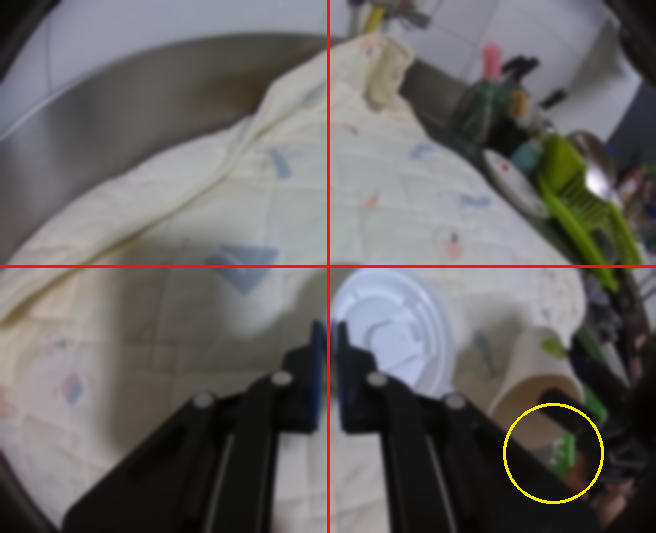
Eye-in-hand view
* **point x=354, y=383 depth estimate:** 0.078 metres.
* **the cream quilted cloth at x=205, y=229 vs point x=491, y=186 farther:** Point x=491, y=186.
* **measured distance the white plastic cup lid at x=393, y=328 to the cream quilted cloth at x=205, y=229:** 0.145 metres.
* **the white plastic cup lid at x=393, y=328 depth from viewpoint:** 0.158 metres.
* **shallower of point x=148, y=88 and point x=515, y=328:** Point x=148, y=88.
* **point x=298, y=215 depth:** 0.194 metres.
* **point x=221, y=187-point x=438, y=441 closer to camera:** Point x=438, y=441.
